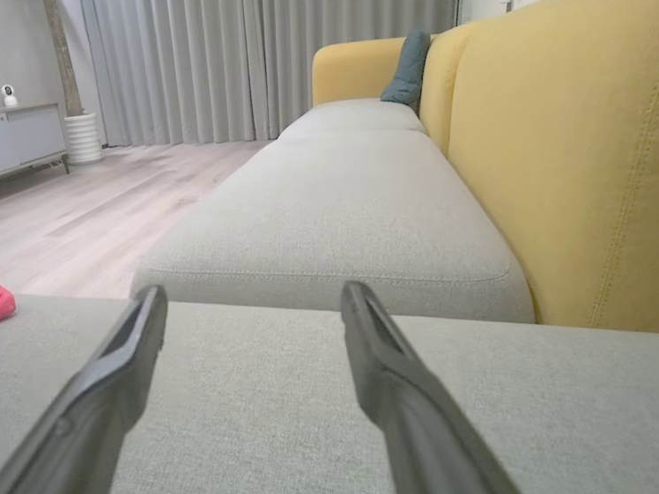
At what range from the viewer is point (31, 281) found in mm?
1290

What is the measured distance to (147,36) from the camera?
3.552 meters

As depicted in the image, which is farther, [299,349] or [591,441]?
[299,349]

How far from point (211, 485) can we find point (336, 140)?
3.911ft

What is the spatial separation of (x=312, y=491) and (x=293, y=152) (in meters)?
1.024

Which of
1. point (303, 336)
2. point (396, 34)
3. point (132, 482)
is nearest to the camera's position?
point (132, 482)

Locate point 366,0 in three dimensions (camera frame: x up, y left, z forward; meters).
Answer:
(1.843, -0.261, 3.385)

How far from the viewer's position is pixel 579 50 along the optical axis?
1.832 feet

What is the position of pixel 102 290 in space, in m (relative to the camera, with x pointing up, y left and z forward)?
(-0.133, 0.698, 1.241)

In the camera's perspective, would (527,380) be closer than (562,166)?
Yes

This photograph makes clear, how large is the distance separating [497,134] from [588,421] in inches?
26.80

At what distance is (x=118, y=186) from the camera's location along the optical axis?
8.109 ft

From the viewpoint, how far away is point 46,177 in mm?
2823

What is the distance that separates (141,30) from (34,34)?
89.1 centimetres

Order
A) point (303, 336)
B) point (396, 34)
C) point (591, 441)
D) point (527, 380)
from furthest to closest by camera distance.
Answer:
point (396, 34)
point (303, 336)
point (527, 380)
point (591, 441)

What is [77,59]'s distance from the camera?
338.4 cm

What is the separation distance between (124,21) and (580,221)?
4090 millimetres

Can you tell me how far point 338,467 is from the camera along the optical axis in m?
0.237

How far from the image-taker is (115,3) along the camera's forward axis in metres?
3.466

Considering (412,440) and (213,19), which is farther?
(213,19)

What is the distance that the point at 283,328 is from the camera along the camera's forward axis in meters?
0.388

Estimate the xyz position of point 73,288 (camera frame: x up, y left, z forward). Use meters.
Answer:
(-0.130, 0.805, 1.252)

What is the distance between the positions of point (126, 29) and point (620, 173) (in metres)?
4.101
